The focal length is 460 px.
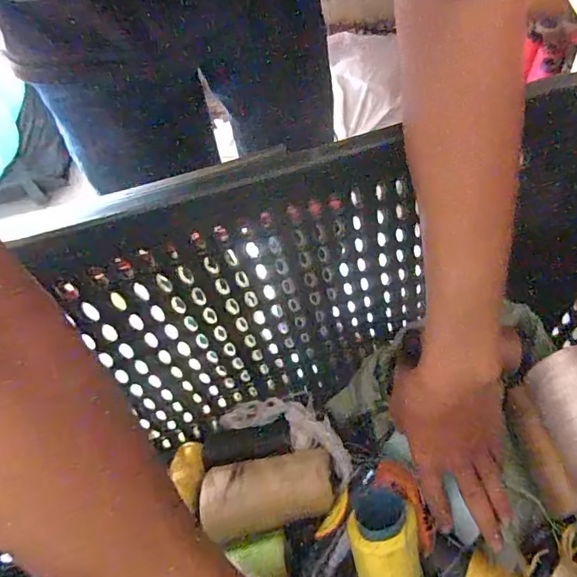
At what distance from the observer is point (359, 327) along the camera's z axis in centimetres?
47.0

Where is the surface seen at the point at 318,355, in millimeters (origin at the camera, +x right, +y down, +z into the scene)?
(33, 65, 486)

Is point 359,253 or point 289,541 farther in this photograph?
point 289,541

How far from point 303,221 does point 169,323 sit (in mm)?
136

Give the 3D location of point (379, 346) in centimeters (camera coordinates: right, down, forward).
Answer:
(9.7, 5.9, 48.7)

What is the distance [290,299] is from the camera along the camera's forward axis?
41.2 centimetres

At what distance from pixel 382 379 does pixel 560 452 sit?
17.0cm

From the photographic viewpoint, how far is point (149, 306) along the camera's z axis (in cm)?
37.0

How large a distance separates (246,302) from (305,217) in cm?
9.9

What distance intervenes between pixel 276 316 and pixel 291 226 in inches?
4.27

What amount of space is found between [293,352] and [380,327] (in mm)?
91

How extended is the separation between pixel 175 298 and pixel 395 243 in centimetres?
17.8

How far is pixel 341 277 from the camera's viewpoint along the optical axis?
0.405m

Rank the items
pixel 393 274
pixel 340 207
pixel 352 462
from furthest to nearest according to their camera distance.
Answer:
pixel 352 462 → pixel 393 274 → pixel 340 207

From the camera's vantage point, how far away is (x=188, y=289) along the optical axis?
1.209 ft

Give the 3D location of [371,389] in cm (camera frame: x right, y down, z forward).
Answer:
(8.9, 10.2, 49.2)

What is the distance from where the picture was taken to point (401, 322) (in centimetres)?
47.6

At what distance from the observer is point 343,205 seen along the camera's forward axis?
33.1cm

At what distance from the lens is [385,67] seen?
3.197ft

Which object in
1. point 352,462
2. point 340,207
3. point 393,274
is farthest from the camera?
point 352,462

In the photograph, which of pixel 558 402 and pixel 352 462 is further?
pixel 352 462

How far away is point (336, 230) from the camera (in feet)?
1.162

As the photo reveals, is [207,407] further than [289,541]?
Yes
